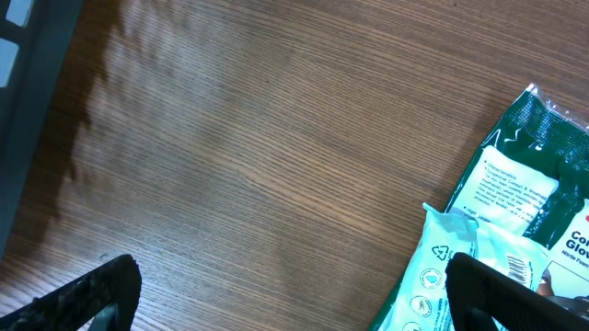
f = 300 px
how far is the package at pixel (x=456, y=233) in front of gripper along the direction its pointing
approx. 74 mm
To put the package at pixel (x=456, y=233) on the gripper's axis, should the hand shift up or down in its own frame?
down
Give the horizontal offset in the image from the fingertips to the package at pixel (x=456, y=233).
99 mm to the right
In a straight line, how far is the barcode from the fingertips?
approx. 166 mm
